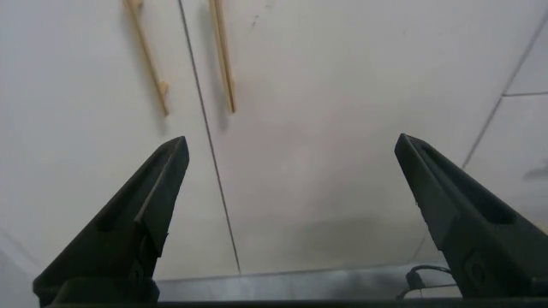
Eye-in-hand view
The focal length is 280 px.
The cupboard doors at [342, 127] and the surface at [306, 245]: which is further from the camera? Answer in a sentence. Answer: Comparing the surface at [306, 245] and the cupboard doors at [342, 127], the more distant object is the surface at [306, 245].
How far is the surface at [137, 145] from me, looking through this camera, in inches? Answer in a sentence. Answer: The depth of the surface at [137, 145] is 15.2 inches.
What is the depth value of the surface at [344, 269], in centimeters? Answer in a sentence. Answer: Measured from the camera, the surface at [344, 269] is 78.6 centimeters away.
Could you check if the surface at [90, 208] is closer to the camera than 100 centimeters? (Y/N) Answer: Y
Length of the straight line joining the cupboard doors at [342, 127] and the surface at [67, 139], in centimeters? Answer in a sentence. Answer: The 3D distance between the cupboard doors at [342, 127] and the surface at [67, 139] comes to 37.6 centimeters.
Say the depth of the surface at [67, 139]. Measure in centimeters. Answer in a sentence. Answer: Looking through the camera, the surface at [67, 139] is about 37.1 centimeters away.
